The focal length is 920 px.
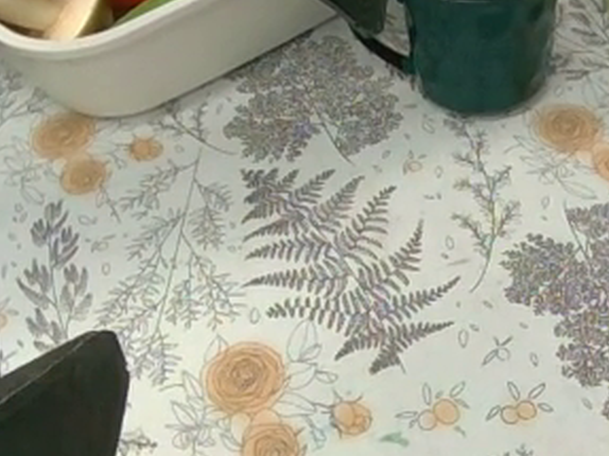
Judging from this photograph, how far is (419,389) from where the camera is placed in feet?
1.42

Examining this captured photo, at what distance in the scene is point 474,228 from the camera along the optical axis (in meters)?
0.49

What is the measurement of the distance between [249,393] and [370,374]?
59 mm

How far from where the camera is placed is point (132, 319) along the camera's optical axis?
18.82 inches

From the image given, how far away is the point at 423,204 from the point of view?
19.79 inches

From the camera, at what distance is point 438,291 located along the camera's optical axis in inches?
18.33

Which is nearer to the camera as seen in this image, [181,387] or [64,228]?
[181,387]

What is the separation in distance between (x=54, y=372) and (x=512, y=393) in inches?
13.11

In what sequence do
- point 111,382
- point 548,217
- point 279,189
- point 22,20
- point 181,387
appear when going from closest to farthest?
point 111,382 → point 181,387 → point 548,217 → point 279,189 → point 22,20

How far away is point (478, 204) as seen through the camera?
49.8 centimetres

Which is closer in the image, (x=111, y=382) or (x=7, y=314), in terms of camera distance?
(x=111, y=382)

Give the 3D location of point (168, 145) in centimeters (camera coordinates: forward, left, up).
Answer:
(55.8, 8.0, 4.9)

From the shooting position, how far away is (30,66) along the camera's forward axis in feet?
1.74

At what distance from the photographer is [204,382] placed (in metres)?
0.45

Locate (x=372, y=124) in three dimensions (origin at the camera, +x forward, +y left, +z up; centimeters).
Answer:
(54.8, -4.1, 6.2)

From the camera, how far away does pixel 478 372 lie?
0.43 m

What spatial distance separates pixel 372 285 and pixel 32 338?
175 millimetres

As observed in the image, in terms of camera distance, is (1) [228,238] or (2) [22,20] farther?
(2) [22,20]

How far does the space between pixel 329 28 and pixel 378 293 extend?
21.8 centimetres

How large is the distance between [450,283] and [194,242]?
0.14 m

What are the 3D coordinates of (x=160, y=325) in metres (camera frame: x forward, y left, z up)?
(0.474, 0.073, -0.050)

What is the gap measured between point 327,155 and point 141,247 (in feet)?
0.39

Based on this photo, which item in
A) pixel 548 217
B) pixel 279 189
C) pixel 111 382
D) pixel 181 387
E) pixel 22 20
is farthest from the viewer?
pixel 22 20
